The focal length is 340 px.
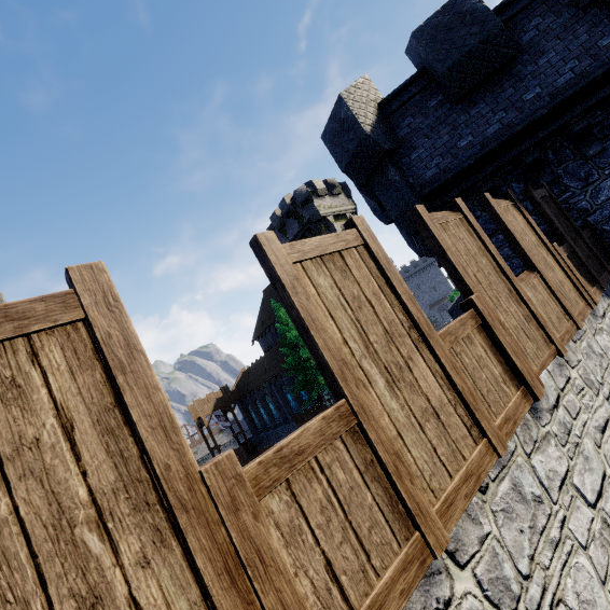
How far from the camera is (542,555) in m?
2.41

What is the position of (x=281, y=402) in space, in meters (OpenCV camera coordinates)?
(-2.77, 11.88, 42.04)

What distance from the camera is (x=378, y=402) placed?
2.26 m

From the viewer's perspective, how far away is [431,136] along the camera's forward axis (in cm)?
791

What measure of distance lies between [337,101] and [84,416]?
8821 millimetres

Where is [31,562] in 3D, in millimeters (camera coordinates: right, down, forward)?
(-935, 881, 1196)

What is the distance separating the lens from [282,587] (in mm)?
1457

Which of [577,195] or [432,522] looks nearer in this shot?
[432,522]

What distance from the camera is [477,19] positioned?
7046 mm

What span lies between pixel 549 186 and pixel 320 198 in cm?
2887

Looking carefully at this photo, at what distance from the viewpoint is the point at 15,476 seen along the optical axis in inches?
49.5

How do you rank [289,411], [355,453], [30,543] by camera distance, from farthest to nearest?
[289,411], [355,453], [30,543]

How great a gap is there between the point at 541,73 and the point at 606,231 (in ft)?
11.6

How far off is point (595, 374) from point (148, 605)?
508 centimetres

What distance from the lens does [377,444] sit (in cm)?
205

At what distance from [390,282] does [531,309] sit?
2238 mm

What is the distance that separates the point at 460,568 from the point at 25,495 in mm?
2256

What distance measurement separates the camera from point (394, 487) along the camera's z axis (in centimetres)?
200

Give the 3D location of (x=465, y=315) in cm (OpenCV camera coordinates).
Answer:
(151, 10, 322)

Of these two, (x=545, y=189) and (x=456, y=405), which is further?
(x=545, y=189)

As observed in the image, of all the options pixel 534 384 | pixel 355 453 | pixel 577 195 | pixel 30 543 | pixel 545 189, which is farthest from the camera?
pixel 577 195

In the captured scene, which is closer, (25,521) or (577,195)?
(25,521)

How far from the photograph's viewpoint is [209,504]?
1.48 meters
